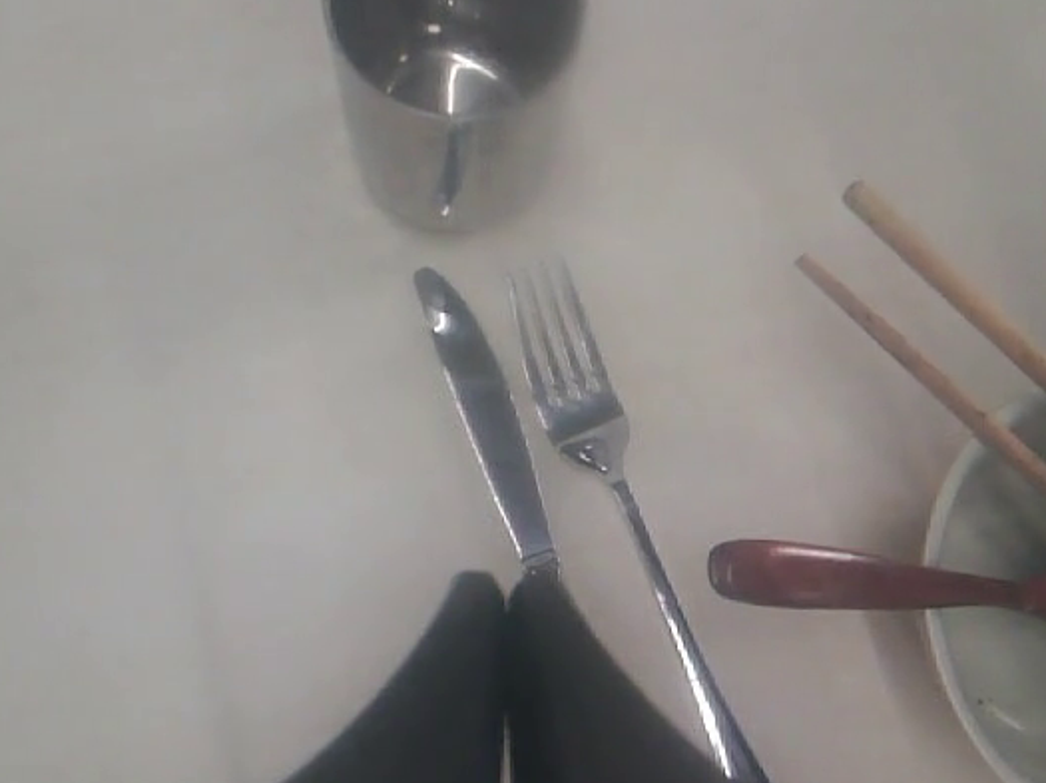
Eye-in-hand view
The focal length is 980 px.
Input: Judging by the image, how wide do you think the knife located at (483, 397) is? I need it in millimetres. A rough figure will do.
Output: 16 millimetres.
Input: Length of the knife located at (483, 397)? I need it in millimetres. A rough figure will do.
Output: 106 millimetres.
